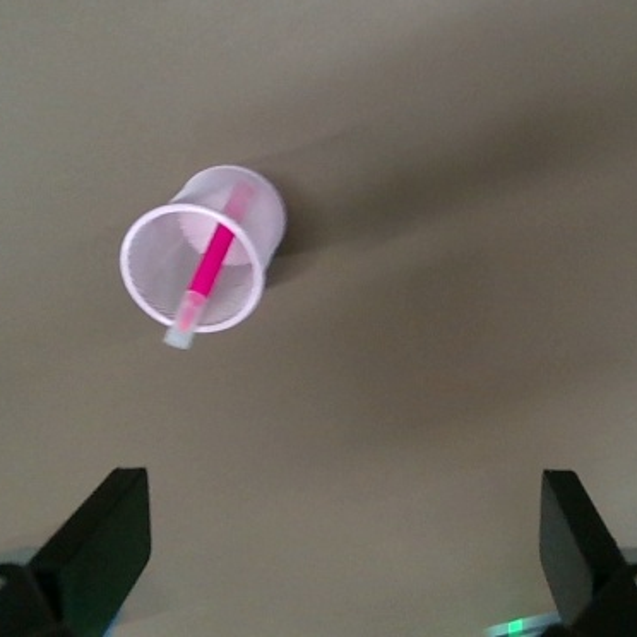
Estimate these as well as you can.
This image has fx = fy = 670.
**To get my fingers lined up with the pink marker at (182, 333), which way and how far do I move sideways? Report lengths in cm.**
left by 12.2cm

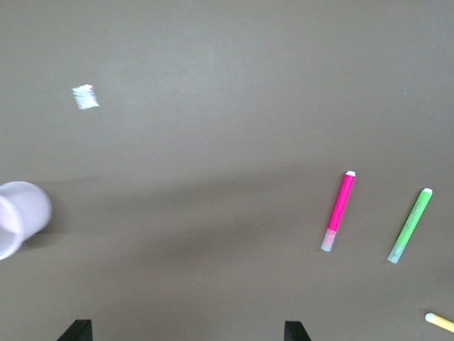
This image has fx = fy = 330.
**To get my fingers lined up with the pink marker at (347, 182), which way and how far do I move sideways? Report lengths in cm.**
right by 22.2cm

